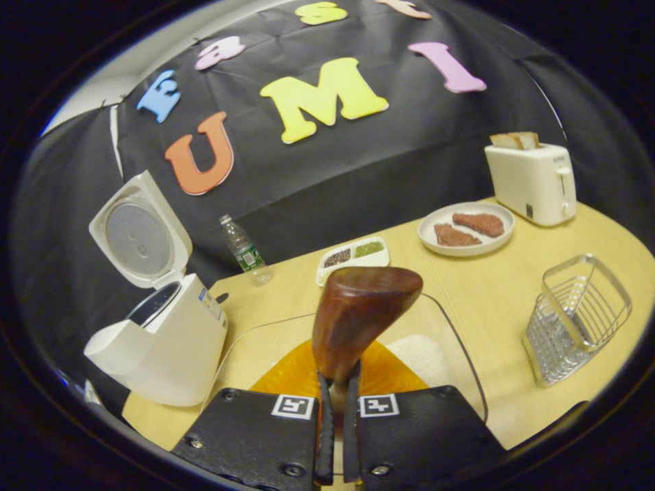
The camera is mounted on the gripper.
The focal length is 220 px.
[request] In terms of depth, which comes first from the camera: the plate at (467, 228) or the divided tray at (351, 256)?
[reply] the plate
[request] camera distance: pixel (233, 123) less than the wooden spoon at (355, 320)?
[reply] no
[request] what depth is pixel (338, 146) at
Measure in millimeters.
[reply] 599mm
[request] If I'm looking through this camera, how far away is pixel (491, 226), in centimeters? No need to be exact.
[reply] 35cm
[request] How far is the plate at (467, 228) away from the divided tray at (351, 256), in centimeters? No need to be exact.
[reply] 27cm
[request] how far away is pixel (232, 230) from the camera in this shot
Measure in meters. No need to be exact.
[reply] 0.53m
